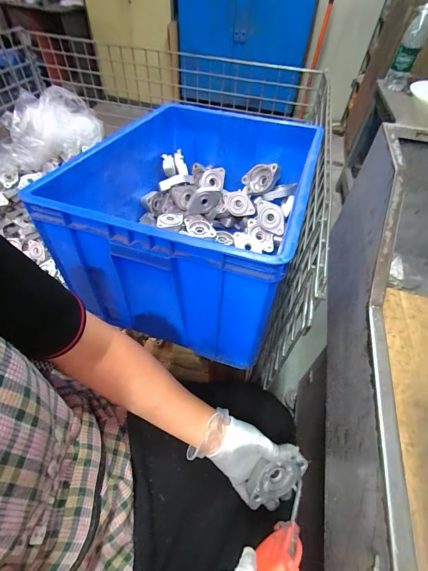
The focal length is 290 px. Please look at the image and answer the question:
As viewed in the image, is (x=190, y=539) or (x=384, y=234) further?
(x=190, y=539)

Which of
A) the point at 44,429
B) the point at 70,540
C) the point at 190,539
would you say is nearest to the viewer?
the point at 44,429

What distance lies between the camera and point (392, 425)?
0.864ft

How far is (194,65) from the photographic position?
3.350 feet

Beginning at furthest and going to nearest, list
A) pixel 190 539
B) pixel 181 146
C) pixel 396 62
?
pixel 396 62 → pixel 181 146 → pixel 190 539

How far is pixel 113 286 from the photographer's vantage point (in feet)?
1.707

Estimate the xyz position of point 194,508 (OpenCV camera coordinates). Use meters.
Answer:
(-0.030, 0.345, 0.442)

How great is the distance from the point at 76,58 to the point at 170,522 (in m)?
1.465

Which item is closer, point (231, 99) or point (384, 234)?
point (384, 234)

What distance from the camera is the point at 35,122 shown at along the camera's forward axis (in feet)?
3.652

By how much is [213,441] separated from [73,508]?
0.186 meters

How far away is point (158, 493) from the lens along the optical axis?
0.414 m

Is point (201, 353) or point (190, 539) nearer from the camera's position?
point (190, 539)

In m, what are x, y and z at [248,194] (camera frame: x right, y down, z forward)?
(0.094, -0.249, 0.783)

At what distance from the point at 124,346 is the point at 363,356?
0.302 metres

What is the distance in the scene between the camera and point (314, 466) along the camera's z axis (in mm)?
765

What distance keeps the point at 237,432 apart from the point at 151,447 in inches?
5.26

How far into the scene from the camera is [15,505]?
0.214 meters

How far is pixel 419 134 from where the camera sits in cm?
47.1

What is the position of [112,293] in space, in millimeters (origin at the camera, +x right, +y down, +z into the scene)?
(-191, 15, 538)

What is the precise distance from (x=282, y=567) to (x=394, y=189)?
0.460m

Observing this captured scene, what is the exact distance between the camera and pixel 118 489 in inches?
15.02

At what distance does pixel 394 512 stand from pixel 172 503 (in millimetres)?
321
